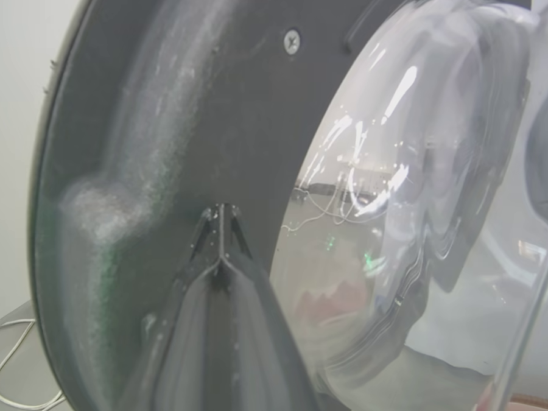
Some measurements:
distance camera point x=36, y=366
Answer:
65.8 cm
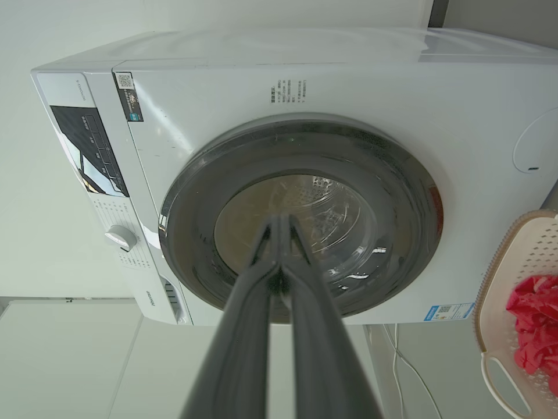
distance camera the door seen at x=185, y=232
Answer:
49.1 cm
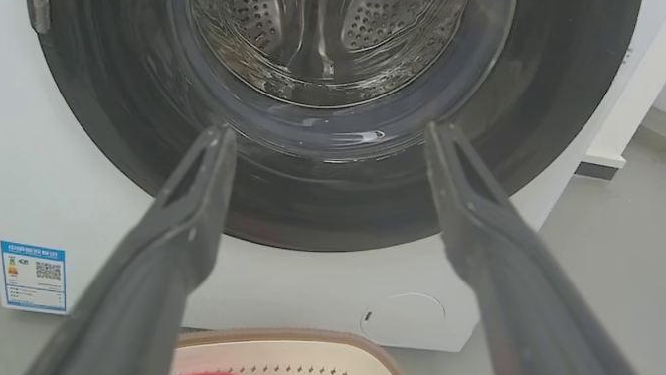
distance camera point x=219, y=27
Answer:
46.0 cm
